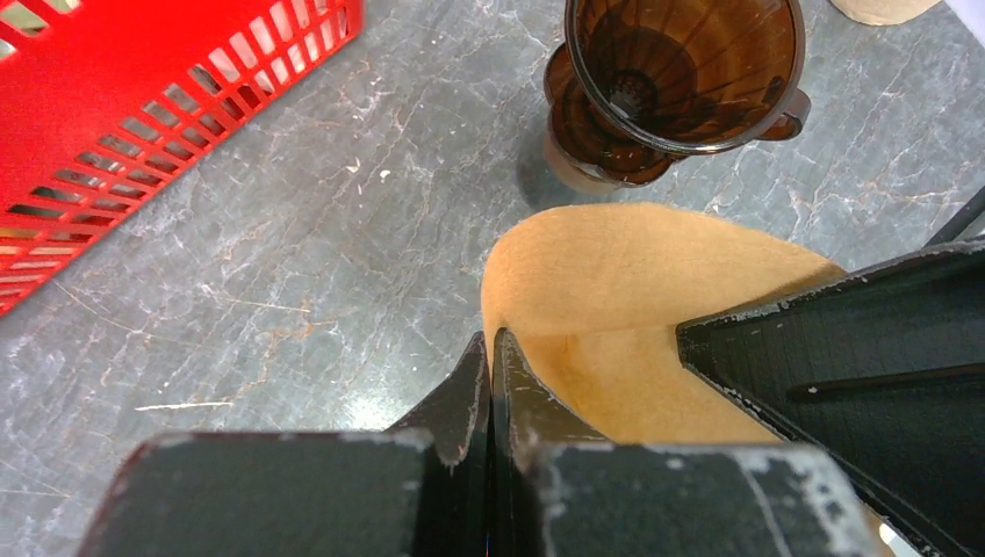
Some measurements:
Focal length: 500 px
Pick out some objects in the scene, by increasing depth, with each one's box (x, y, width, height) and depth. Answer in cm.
1. red plastic basket: [0, 0, 362, 316], 25.6 cm
2. brown coffee dripper: [545, 0, 266, 194], 28.1 cm

